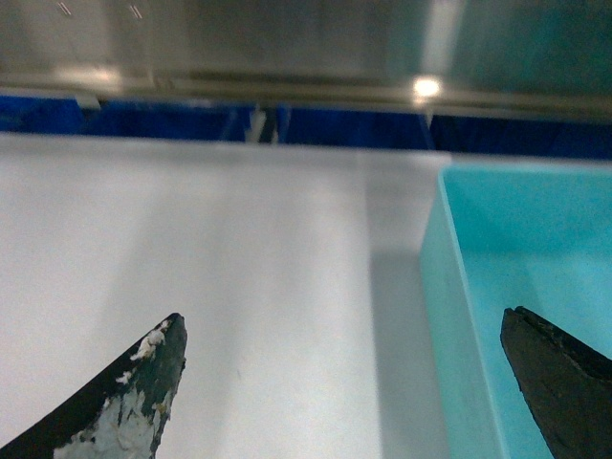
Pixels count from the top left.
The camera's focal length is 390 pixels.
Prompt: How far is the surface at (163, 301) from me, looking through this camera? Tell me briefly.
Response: The surface at (163, 301) sits 13.1 in from the camera.

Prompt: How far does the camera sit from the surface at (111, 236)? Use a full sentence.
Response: The surface at (111, 236) lies at roughly 14.9 in from the camera.

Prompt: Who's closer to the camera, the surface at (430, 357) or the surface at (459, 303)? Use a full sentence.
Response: Of the two, the surface at (430, 357) and the surface at (459, 303), the one nearest the camera is the surface at (459, 303).

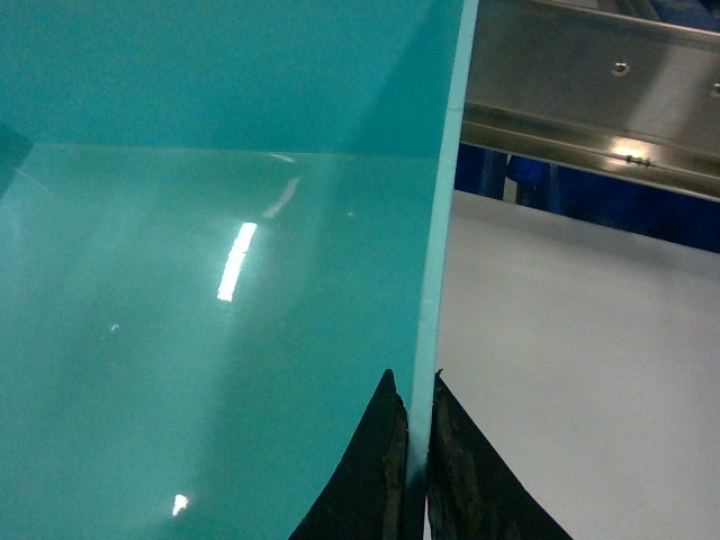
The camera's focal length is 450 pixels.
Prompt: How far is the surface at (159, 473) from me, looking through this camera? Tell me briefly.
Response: The surface at (159, 473) sits 7.2 in from the camera.

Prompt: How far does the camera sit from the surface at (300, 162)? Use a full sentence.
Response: The surface at (300, 162) lies at roughly 9.1 in from the camera.

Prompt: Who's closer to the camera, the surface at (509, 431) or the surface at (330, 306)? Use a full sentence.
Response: Of the two, the surface at (509, 431) and the surface at (330, 306), the one nearest the camera is the surface at (330, 306).

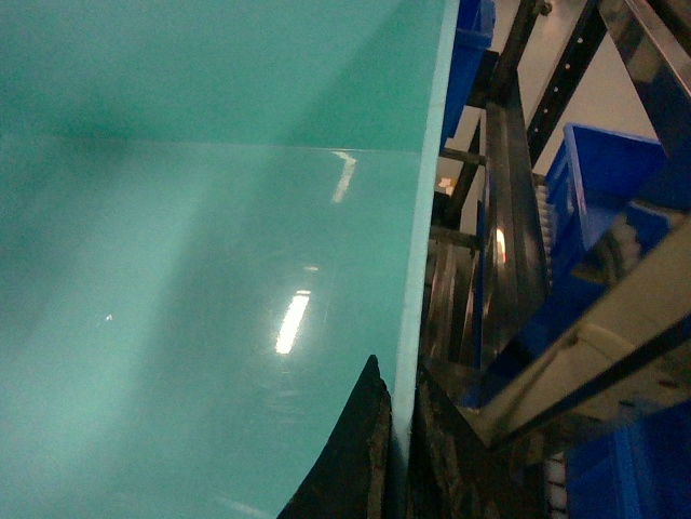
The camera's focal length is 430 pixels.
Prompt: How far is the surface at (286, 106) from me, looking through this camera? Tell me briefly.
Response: The surface at (286, 106) sits 8.1 in from the camera.

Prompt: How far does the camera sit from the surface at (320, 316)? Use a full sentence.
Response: The surface at (320, 316) lies at roughly 7.5 in from the camera.

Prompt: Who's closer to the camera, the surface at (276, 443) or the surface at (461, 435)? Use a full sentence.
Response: Of the two, the surface at (276, 443) and the surface at (461, 435), the one nearest the camera is the surface at (461, 435).

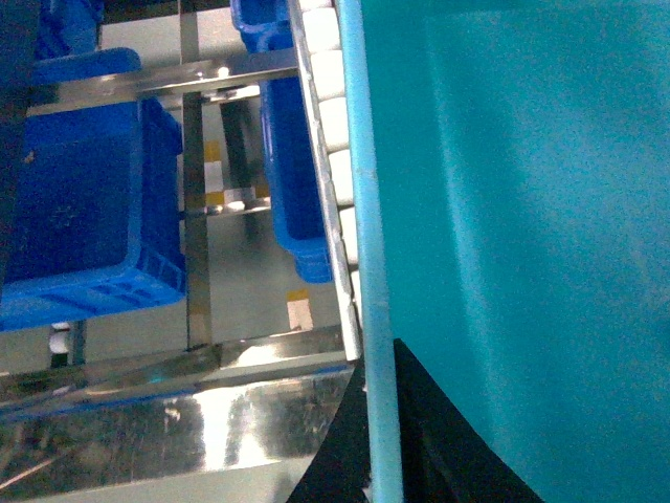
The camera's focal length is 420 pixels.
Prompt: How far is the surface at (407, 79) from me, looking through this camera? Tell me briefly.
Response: The surface at (407, 79) sits 7.1 in from the camera.

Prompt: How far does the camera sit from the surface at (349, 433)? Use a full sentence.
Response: The surface at (349, 433) lies at roughly 2.7 in from the camera.

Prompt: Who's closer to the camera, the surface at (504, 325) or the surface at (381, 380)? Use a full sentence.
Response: Of the two, the surface at (504, 325) and the surface at (381, 380), the one nearest the camera is the surface at (381, 380).

